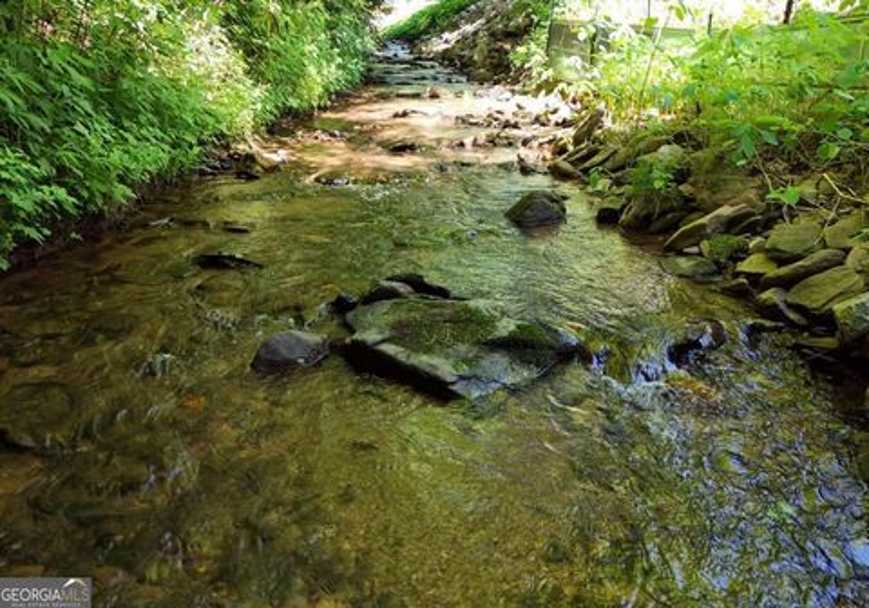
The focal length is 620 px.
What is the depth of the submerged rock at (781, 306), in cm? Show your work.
Edges: (757, 294), (808, 325)
True span ≈ 38.5 cm
Span in pixels = √((808 - 757)² + (325 - 294)²) = 60 px
Distance = focal length × true span / span in pixels = 620 × 38.5 / 60 = 397.8 cm
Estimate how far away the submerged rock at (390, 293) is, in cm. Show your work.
Edges: (359, 300), (414, 291)
True span ≈ 36.3 cm
Span in pixels = √((414 - 359)² + (300 - 291)²) = 56 px
Distance = focal length × true span / span in pixels = 620 × 36.3 / 56 = 401.9 cm
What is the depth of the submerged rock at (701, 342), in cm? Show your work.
Edges: (667, 357), (725, 326)
True span ≈ 39.4 cm
Span in pixels = √((725 - 667)² + (357 - 326)²) = 66 px
Distance = focal length × true span / span in pixels = 620 × 39.4 / 66 = 370.1 cm
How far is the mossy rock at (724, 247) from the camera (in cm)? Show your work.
Edges: (701, 251), (748, 243)
True span ≈ 37.6 cm
Span in pixels = √((748 - 701)² + (251 - 243)²) = 48 px
Distance = focal length × true span / span in pixels = 620 × 37.6 / 48 = 485.7 cm
